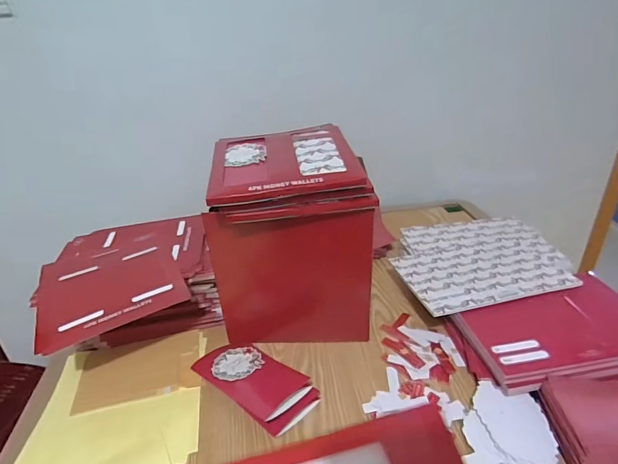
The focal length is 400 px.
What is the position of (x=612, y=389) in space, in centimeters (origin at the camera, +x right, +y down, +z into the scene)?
(35.9, 18.7, 46.8)

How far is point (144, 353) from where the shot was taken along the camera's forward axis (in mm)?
615

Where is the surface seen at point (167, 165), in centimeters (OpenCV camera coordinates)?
(-37.1, -17.3, 103.3)

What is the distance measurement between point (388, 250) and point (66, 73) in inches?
29.60

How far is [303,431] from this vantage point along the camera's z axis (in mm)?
492

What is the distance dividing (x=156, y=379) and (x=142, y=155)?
616mm

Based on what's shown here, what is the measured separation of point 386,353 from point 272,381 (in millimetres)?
178

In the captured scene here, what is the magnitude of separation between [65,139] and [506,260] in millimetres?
939

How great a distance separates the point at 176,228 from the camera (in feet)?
2.395

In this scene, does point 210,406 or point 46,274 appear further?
point 46,274

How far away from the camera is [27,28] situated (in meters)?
0.721

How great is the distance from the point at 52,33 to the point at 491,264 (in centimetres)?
90.5

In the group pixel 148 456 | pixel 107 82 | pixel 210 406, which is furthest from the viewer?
pixel 107 82

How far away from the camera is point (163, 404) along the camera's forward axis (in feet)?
1.735

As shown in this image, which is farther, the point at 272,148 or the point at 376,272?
the point at 376,272

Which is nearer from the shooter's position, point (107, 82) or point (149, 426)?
point (149, 426)

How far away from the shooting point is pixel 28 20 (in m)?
0.713

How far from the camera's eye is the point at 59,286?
23.22 inches

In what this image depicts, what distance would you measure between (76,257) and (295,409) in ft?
1.474

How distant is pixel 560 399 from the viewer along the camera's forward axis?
46.4 centimetres

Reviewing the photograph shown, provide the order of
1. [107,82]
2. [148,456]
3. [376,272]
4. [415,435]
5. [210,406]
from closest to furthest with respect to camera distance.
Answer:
[415,435], [148,456], [210,406], [376,272], [107,82]

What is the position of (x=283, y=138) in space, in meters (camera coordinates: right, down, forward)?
(-0.037, -0.135, 0.569)

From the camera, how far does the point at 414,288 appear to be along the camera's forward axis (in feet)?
2.053
